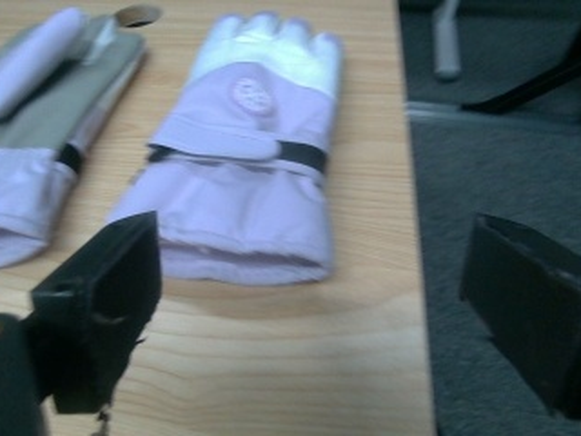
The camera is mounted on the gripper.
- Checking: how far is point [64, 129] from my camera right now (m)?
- 0.233m
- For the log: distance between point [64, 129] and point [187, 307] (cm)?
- 13.8cm
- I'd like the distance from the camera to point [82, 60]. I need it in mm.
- 285mm
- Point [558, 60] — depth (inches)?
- 54.3in
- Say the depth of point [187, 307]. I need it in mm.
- 190mm
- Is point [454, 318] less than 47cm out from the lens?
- no
